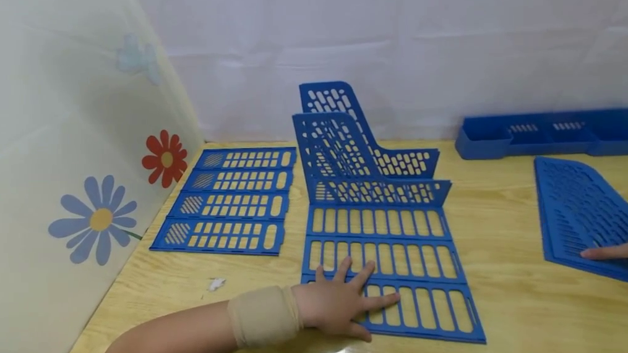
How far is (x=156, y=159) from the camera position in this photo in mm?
625

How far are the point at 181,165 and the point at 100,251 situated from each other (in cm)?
28.3

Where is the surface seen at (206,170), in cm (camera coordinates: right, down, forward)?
(-27.3, -1.7, 71.8)

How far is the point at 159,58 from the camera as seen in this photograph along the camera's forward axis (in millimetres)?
603

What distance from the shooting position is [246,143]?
30.39 inches

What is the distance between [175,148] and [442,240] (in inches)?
24.03

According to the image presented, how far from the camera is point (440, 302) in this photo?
45.2 cm

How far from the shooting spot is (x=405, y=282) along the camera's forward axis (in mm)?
478

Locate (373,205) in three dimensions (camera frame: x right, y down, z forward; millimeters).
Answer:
(114, 62, 581)

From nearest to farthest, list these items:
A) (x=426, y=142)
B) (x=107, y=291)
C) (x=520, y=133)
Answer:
(x=107, y=291) < (x=520, y=133) < (x=426, y=142)

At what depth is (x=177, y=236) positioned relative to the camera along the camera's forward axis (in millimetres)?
580

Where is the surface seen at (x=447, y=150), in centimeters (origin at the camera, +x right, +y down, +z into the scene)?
(30.2, -6.6, 68.7)

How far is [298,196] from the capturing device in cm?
63.3

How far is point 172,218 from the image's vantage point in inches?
24.02

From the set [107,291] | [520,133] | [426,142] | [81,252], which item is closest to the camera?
[81,252]

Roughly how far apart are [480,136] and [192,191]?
25.10 inches

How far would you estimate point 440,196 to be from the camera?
0.548m

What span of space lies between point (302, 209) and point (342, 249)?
123 millimetres

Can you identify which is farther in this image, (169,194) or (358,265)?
(169,194)

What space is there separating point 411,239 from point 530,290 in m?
0.168

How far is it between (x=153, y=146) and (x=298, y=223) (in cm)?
37.1

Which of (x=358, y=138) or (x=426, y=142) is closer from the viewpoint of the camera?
(x=358, y=138)
